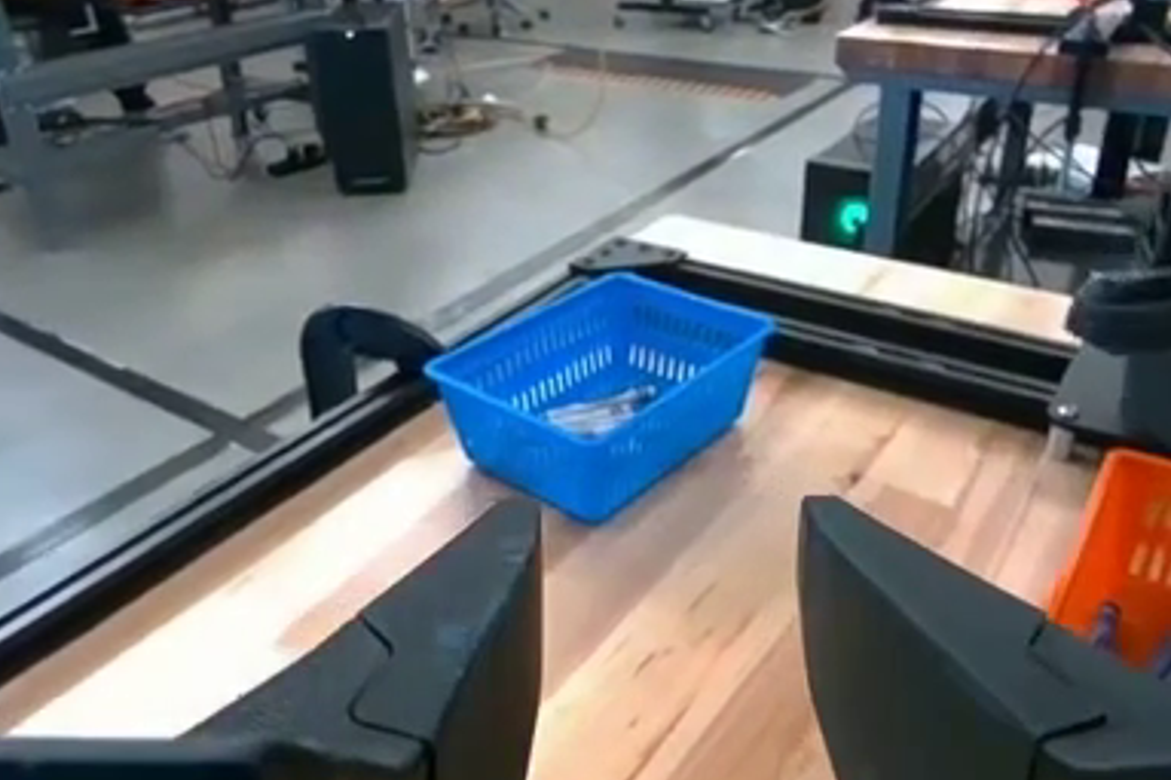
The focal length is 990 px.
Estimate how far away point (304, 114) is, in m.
4.148
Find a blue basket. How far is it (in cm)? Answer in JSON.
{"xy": [628, 334], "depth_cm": 58.6}
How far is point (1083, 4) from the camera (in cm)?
148.1
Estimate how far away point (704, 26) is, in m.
5.620
